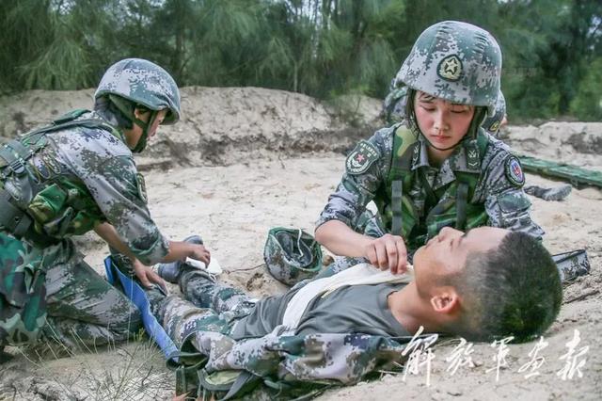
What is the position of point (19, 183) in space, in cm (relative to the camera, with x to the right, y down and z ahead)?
(-117, -7, 277)

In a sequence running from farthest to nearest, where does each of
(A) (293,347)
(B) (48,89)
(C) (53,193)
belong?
1. (B) (48,89)
2. (C) (53,193)
3. (A) (293,347)

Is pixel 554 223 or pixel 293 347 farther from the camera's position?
pixel 554 223

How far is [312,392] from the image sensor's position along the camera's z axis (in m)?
2.00

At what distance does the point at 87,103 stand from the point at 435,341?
5.46 metres

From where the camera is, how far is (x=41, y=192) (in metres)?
2.73

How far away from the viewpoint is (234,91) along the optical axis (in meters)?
7.59

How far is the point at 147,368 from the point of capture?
2754 millimetres

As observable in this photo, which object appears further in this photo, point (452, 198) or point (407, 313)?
point (452, 198)

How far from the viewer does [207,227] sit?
15.4 ft

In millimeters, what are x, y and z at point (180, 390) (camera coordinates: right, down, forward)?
(-419, 656, 2314)

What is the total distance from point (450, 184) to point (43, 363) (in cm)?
189

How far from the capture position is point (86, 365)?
283cm

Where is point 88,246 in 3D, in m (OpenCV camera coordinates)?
(-1.37, 0.30, 4.32)

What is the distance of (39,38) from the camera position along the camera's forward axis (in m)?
6.12

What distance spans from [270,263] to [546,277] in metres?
2.11

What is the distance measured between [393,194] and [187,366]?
43.9 inches

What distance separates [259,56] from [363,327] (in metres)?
5.97

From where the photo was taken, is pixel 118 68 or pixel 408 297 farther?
pixel 118 68

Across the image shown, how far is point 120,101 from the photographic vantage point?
2.99m

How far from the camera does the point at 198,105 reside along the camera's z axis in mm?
7273

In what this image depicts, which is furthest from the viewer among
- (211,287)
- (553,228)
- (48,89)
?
(48,89)

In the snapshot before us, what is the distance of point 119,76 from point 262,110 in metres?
4.63
